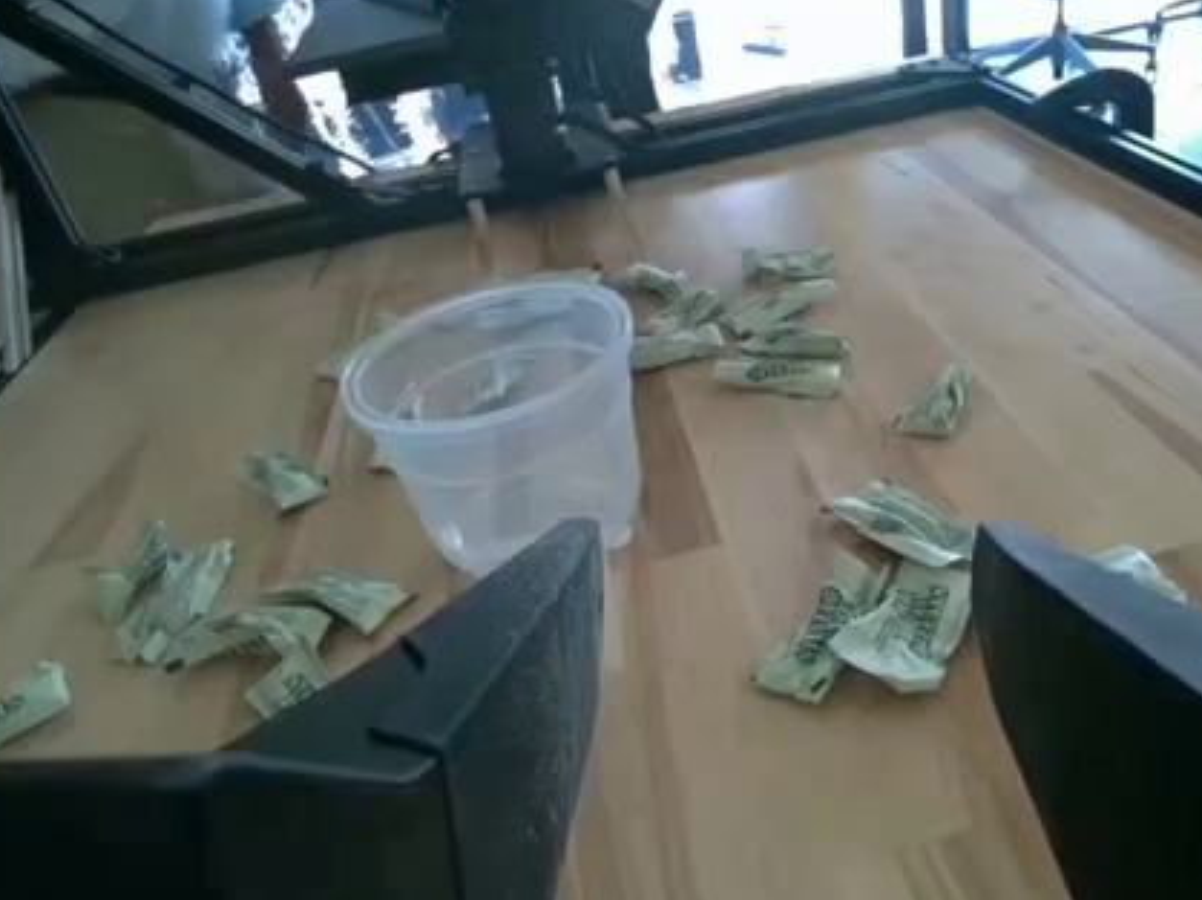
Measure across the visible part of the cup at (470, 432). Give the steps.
Physical size ≈ 8.8 cm
Opposite edges: (375, 453), (631, 399)
Apparent size = √((631 − 375)² + (453 − 399)²) = 262 px
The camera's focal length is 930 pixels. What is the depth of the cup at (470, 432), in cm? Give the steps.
Depth = focal length × physical size / apparent size = 930 × 8.8 / 262 = 31.2 cm
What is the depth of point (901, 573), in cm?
32.7
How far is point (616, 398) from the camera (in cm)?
32.9
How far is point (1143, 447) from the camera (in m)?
0.37
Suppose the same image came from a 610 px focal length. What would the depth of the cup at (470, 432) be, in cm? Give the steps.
Depth = focal length × physical size / apparent size = 610 × 8.8 / 262 = 20.5 cm
